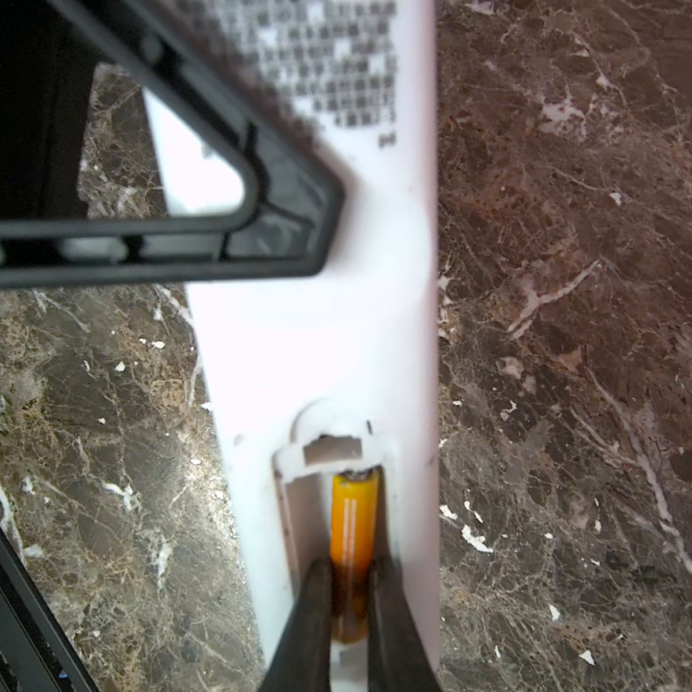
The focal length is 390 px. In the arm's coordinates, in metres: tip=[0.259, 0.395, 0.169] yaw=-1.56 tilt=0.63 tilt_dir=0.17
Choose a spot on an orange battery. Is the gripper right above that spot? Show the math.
Orange battery: at (352, 486)
Spot straight below the gripper: (341, 580)
Gap right in the image ≈ 0.004 m
Gap up in the image ≈ 0.024 m
Image right, in the arm's axes = (cos(yaw), sin(yaw)) = (cos(-1.56), sin(-1.56)) = (0.011, -1.000)
Image up, in the arm's axes = (-sin(yaw), cos(yaw)) = (1.000, 0.011)
Move = gap right · image right + gap up · image up = 0.004 · (0.011, -1.000) + 0.024 · (1.000, 0.011) = (0.024, -0.004) m
Target = tip + move = (0.259, 0.395) + (0.024, -0.004) = (0.283, 0.391) m
Distance to move = √(0.024² + (-0.004)²) = 0.024 m
Lined up (within 0.02 m)? 0.024 ≥ 0.02, so no
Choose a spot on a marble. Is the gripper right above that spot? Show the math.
Marble: at (671, 147)
Spot straight below the gripper: (341, 580)
Gap right in the image ≈ 0.194 m
Gap up in the image ≈ 0.197 m
Image right, in the arm's axes = (cos(yaw), sin(yaw)) = (cos(-1.56), sin(-1.56)) = (0.011, -1.000)
Image up, in the arm's axes = (-sin(yaw), cos(yaw)) = (1.000, 0.011)
Move = gap right · image right + gap up · image up = 0.194 · (0.011, -1.000) + 0.197 · (1.000, 0.011) = (0.199, -0.192) m
Target = tip + move = (0.259, 0.395) + (0.199, -0.192) = (0.458, 0.203) m
Distance to move = √(0.199² + (-0.192)²) = 0.277 m
Lined up (within 0.02 m)? 0.277 ≥ 0.02, so no
